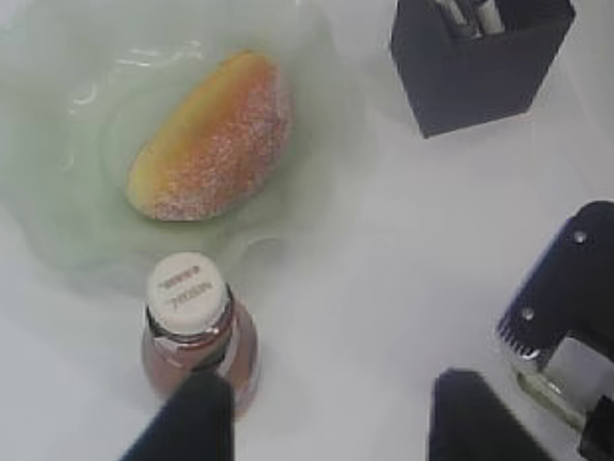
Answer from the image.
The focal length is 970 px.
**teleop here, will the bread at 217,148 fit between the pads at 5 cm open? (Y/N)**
N

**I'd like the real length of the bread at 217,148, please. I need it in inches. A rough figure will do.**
It measures roughly 4 in.

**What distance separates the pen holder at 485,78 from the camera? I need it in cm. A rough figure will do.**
Looks like 56 cm.

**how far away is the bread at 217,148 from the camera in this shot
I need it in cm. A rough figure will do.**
Maybe 54 cm.

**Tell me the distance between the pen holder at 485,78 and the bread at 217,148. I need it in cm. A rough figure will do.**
Straight line: 16 cm.

